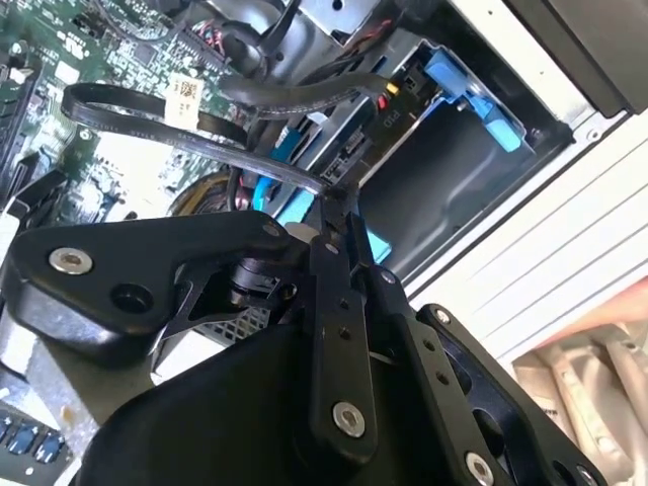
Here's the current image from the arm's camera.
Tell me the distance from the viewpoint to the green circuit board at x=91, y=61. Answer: Close to 0.27 metres.
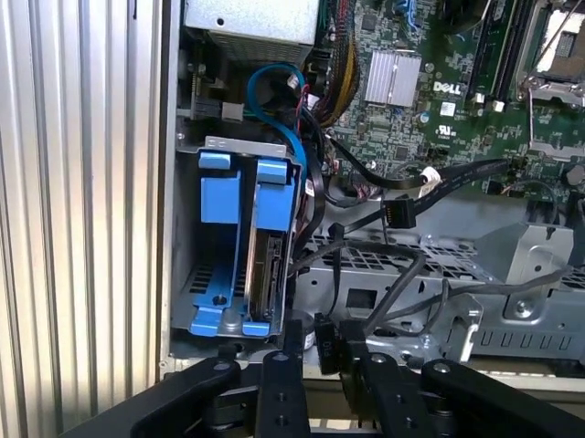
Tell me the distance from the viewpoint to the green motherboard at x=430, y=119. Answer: Close to 0.33 metres.
